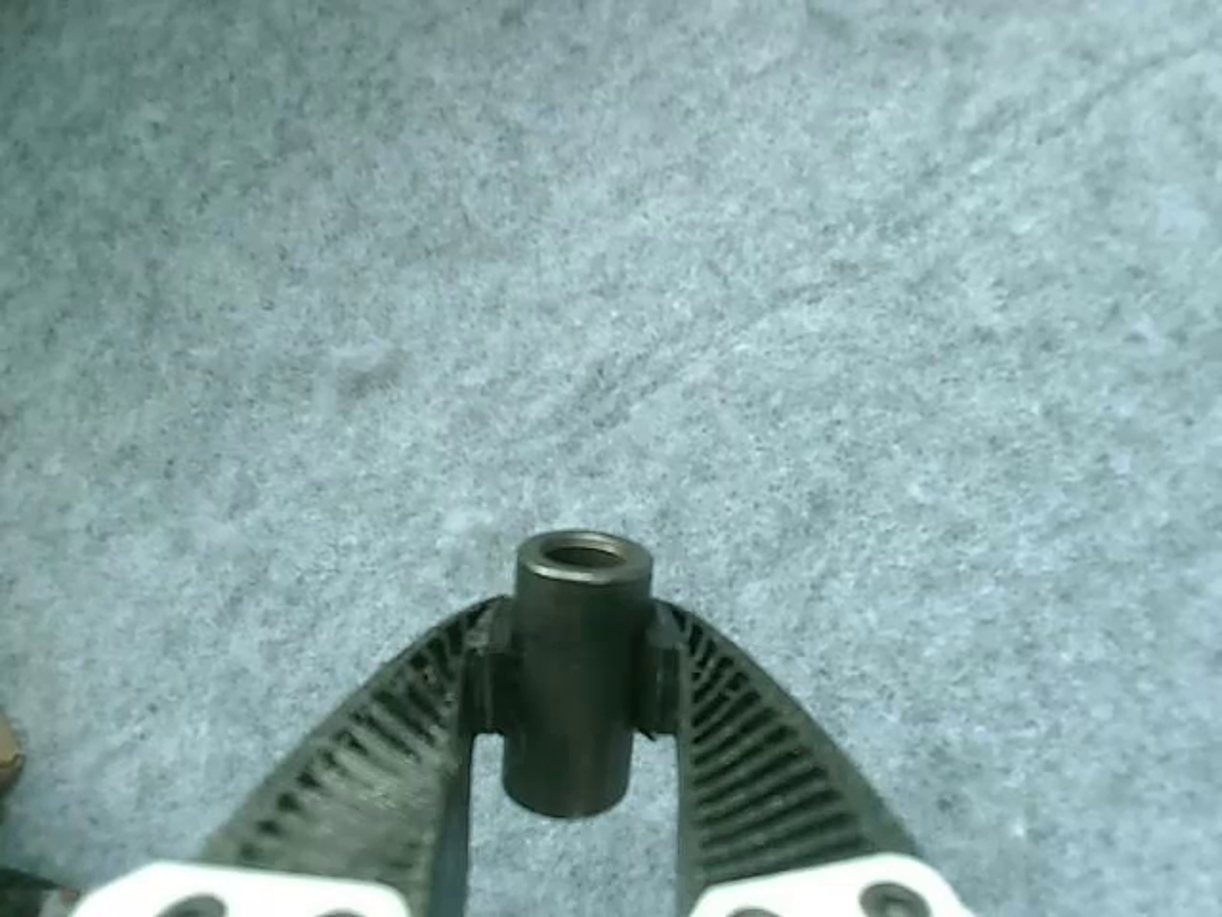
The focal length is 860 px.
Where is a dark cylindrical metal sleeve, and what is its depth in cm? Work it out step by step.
Position in the image: (579, 612)
Edge pixels: (571, 817), (583, 532)
Apparent size = sqrt((583 - 571)^2 + (817 - 532)^2) = 285 px
True size ≈ 3.9 cm
Distance from the camera = focal length * true size / apparent size = 860 * 3.9 / 285 = 11.8 cm
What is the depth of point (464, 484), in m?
0.182
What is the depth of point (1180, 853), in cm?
13.8
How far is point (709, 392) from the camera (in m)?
0.174
